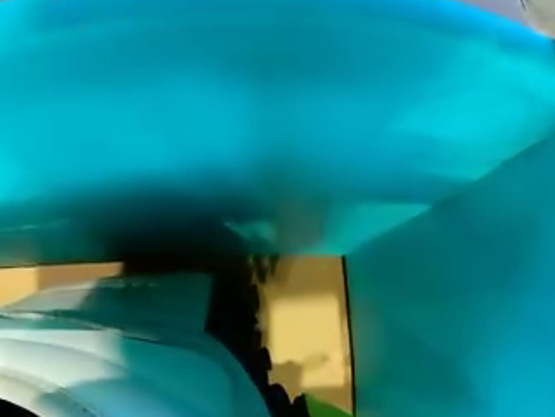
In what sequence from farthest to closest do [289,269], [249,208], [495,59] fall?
[289,269], [249,208], [495,59]

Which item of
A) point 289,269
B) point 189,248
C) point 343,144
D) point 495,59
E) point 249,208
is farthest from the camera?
point 289,269

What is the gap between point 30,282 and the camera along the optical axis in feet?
0.466

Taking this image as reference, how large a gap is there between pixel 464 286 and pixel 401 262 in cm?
3.4

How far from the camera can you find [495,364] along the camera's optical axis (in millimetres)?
68

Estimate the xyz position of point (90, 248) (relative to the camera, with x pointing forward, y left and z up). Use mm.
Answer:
(124, 70, -13)

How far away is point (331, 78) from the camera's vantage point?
45mm

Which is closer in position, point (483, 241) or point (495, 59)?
point (495, 59)

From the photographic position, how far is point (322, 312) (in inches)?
6.40

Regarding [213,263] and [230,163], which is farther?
[213,263]

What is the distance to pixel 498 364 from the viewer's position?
0.066 meters

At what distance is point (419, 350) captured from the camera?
0.103 meters

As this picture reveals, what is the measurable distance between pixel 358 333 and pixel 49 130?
0.143 m

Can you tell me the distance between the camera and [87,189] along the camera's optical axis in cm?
7.3

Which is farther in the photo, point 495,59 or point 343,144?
point 343,144

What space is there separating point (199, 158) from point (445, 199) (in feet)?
0.210

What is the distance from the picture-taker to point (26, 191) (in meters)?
0.068

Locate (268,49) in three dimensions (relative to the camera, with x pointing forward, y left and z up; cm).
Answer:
(4.0, 0.1, 1.9)

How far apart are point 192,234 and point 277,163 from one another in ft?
0.195

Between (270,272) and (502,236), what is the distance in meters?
0.110

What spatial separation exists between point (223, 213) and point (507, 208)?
0.234 feet

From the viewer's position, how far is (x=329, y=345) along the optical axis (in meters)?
0.160

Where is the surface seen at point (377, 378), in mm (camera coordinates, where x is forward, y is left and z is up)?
(132, -41, -67)
